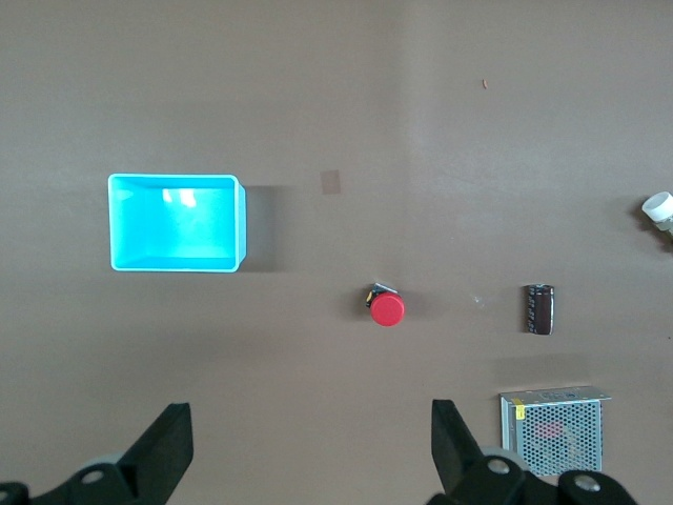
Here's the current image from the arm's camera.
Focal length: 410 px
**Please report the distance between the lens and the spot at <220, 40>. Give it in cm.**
50.3 cm

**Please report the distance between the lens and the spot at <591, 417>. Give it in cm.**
51.9 cm

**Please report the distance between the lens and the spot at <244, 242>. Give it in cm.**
51.5 cm

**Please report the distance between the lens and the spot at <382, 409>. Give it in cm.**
54.9 cm

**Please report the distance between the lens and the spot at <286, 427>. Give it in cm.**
54.9 cm

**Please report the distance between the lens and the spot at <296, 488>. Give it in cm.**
55.7 cm

